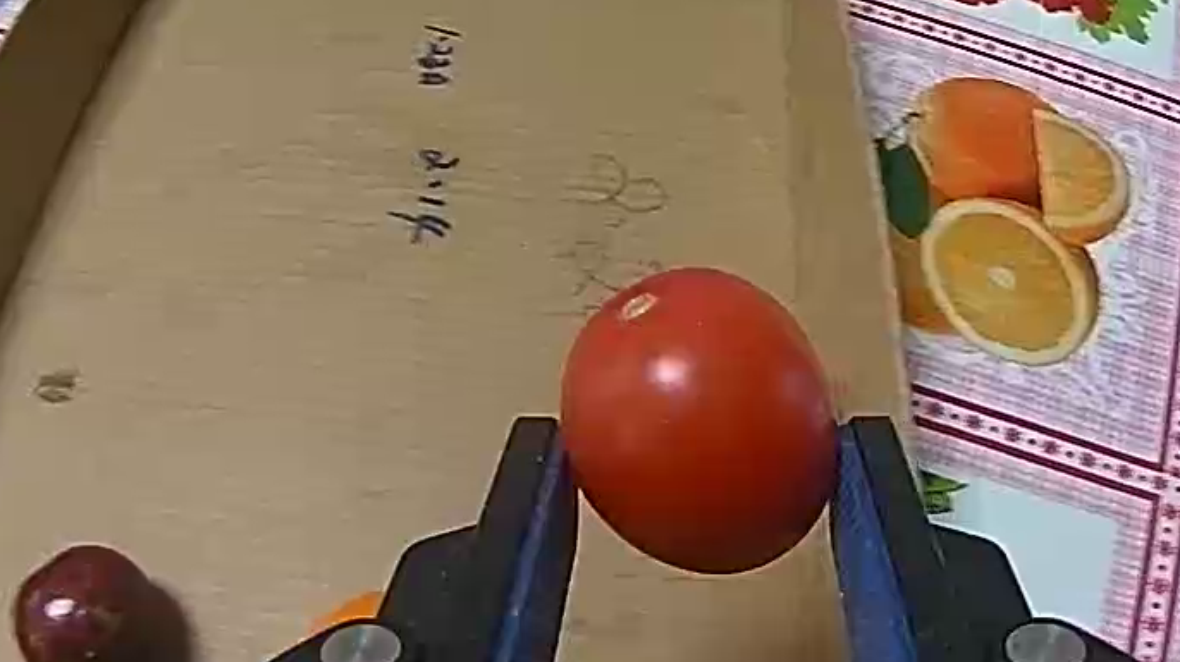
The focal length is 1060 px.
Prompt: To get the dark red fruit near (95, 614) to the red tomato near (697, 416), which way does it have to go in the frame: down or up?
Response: up

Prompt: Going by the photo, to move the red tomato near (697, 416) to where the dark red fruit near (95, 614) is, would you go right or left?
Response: left

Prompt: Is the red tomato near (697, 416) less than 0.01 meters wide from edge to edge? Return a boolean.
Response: false

